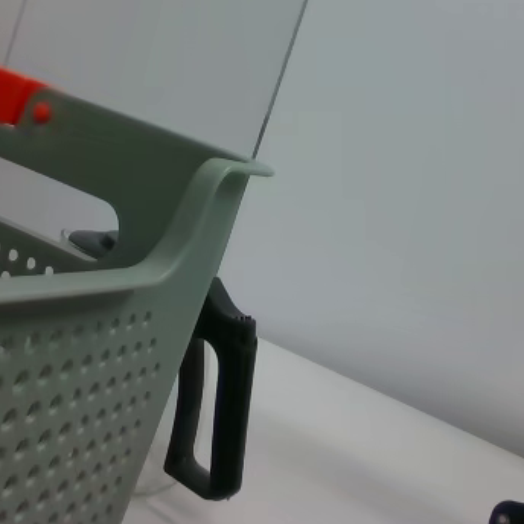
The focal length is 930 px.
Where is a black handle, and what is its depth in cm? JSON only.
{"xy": [226, 328], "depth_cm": 45.9}
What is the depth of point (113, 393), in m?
0.282
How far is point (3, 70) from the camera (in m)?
0.413
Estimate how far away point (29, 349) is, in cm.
23.3
